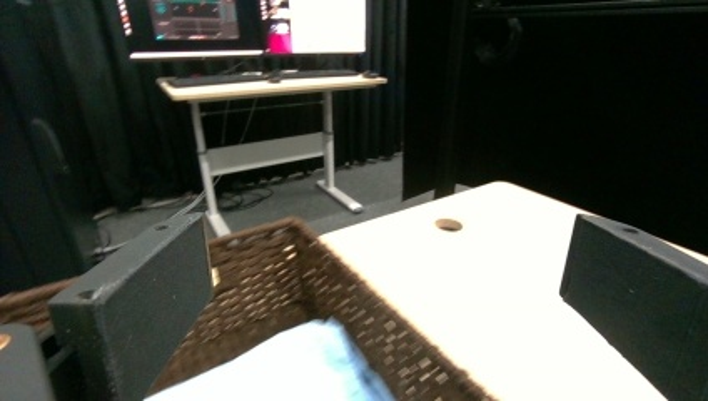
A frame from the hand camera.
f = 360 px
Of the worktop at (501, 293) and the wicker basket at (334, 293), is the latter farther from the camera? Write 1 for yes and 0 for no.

0

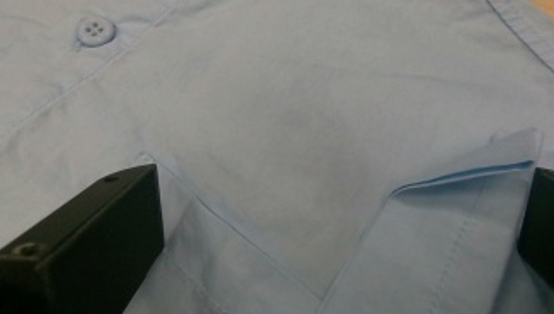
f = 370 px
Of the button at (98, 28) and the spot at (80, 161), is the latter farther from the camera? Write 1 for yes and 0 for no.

0

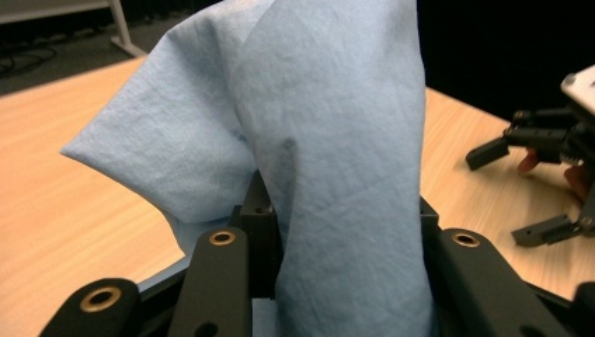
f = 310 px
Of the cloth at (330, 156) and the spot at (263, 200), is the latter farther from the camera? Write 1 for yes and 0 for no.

1

